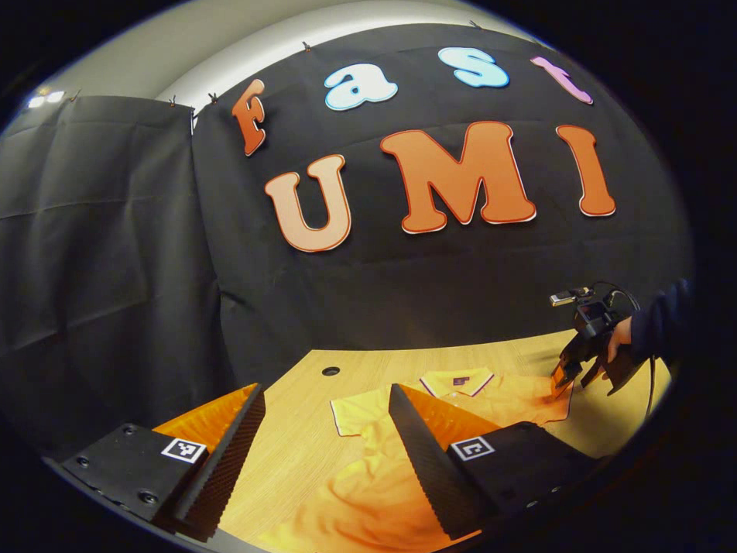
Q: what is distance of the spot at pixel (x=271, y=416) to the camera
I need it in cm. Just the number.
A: 45
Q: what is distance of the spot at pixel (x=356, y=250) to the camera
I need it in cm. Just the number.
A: 74
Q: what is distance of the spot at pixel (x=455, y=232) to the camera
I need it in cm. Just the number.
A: 66
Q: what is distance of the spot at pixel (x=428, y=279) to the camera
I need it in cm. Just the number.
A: 72
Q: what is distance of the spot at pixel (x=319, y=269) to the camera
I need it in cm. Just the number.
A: 79
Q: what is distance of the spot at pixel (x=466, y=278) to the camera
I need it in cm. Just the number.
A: 69
